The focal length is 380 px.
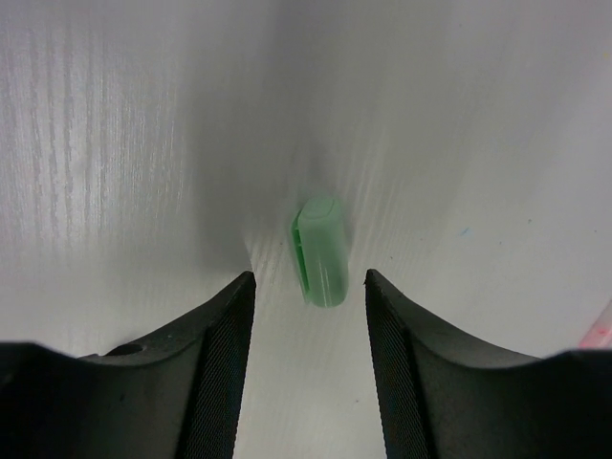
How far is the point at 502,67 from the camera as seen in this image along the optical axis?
14.2cm

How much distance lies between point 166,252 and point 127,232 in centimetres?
1.5

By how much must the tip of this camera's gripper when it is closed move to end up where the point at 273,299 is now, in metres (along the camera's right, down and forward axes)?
(-0.015, 0.011, 0.013)

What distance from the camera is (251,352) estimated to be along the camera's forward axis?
0.173 meters

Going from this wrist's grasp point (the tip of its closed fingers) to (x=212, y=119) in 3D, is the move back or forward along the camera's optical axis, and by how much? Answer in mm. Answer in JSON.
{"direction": "back", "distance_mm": 27}

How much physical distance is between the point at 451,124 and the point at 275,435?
181 millimetres

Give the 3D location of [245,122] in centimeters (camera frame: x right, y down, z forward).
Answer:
(-2.2, -3.6, 12.6)

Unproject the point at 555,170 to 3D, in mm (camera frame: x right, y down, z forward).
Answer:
(114, -28, 173)

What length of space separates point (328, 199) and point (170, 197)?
58 millimetres

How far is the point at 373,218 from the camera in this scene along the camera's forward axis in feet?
0.516

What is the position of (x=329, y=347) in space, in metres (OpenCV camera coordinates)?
(0.009, 0.058, 0.185)

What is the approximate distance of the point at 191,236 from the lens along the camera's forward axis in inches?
5.48

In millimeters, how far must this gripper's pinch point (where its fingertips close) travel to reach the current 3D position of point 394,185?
52

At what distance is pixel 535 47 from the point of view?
14.2 cm

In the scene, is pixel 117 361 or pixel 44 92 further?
pixel 44 92

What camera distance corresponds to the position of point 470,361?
63mm

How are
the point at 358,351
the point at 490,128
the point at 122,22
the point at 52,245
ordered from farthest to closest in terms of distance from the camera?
the point at 358,351, the point at 490,128, the point at 52,245, the point at 122,22

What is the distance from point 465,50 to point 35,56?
13.8 centimetres

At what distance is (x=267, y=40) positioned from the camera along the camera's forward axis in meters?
0.117

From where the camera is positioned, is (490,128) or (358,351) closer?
(490,128)

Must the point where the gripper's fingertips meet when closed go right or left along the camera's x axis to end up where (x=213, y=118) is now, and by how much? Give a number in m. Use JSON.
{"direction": "left", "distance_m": 0.030}

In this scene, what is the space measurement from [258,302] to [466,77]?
122mm

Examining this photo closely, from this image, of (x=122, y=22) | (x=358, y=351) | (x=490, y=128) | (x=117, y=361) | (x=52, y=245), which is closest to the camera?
(x=117, y=361)

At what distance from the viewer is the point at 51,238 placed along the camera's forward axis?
0.126 meters

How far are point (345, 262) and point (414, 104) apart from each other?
0.067 meters

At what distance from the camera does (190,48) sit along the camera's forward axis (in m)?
0.112

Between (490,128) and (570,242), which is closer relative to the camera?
(490,128)
